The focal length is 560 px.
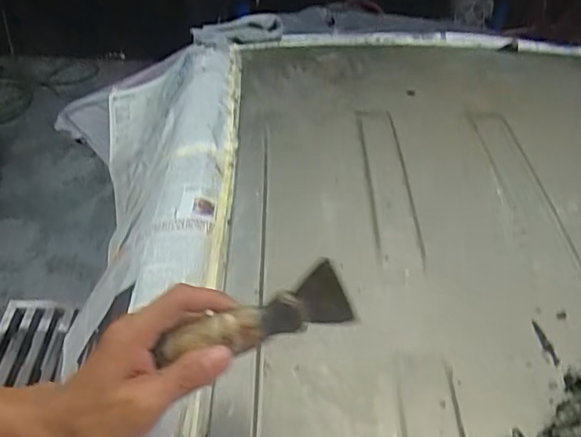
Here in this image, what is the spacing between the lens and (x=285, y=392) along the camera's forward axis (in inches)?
17.72

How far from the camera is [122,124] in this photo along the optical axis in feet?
4.433

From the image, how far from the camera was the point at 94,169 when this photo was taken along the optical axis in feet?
8.601

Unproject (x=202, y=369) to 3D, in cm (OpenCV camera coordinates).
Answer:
(-5.4, 9.3, 34.6)

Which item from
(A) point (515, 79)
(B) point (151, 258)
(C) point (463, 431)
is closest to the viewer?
(C) point (463, 431)

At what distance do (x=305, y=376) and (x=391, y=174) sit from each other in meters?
0.332

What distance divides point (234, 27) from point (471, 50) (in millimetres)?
481

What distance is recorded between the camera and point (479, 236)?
59.7cm

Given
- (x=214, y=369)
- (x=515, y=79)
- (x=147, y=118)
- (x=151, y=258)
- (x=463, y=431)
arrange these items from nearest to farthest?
1. (x=214, y=369)
2. (x=463, y=431)
3. (x=151, y=258)
4. (x=515, y=79)
5. (x=147, y=118)

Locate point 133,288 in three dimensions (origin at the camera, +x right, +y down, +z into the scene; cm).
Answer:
(-15.4, 6.9, 55.2)

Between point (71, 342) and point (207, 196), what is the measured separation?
23.8 centimetres

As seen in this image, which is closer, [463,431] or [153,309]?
[153,309]

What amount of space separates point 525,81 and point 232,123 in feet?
1.790

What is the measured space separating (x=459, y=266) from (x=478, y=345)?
0.101m

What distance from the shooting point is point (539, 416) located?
430mm

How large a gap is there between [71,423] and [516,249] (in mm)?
435

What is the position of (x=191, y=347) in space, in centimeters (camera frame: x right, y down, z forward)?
(-6.3, 8.2, 35.8)

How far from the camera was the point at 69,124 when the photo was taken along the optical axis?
140.1cm

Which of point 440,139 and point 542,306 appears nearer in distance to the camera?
point 542,306

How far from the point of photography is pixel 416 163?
32.78 inches

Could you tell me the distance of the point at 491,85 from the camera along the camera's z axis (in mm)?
936

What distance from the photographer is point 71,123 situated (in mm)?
1393

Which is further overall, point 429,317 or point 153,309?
point 429,317
